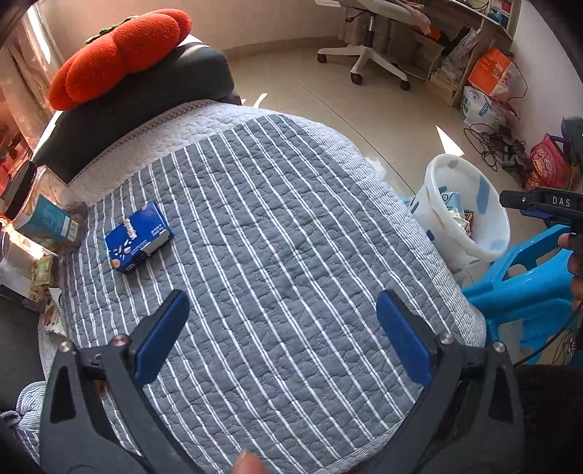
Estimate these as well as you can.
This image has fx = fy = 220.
Find the distance between the point at (285, 76) and the camera.
About 97.6 cm.

How much distance separates the camera from the point at (385, 361)?
About 19.4 cm.

Could you tell me how far apart the point at (215, 364) and the point at (168, 101) really are?
About 47.6 cm.

Is the point at (310, 353) more remote from the camera than the point at (282, 69)?
No.

How much further from the lens than the point at (215, 364) is the point at (334, 67)?
About 84.6 cm.

